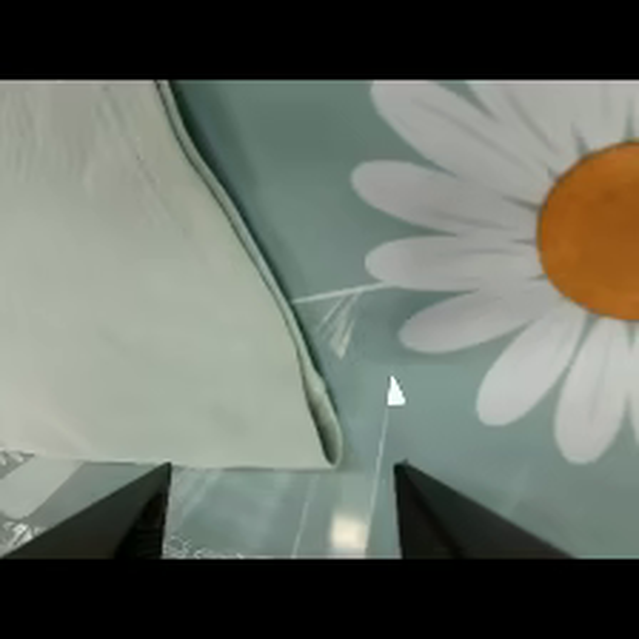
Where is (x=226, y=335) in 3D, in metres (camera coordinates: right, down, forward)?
(-0.016, -0.007, 0.202)

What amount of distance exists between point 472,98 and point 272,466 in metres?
0.139

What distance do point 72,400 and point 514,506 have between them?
0.576ft

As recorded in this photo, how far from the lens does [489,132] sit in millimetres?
132

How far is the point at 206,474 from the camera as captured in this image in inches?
9.98

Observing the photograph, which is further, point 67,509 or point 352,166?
point 67,509

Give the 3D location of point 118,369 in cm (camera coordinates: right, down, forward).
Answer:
(-5.9, 0.5, 24.1)

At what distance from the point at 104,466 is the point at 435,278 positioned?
0.188 m

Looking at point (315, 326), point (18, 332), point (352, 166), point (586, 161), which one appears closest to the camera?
point (586, 161)

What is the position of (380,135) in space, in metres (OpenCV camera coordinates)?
(0.023, -0.048, 0.143)

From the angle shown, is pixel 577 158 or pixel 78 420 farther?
pixel 78 420

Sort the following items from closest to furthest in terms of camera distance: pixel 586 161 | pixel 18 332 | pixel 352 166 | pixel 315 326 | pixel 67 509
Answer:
pixel 586 161 < pixel 352 166 < pixel 315 326 < pixel 18 332 < pixel 67 509

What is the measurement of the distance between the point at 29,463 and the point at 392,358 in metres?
0.219

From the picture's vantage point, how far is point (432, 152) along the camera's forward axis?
0.458ft

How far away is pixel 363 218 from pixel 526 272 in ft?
0.128

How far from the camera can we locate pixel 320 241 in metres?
0.166

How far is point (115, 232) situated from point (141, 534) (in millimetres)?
92

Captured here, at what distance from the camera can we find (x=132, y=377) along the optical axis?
0.240 m

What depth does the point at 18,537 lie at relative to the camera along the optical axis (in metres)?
0.382

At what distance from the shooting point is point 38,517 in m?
0.351

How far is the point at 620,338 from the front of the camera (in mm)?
142

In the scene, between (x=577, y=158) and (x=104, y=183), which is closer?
(x=577, y=158)

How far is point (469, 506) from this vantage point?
160mm
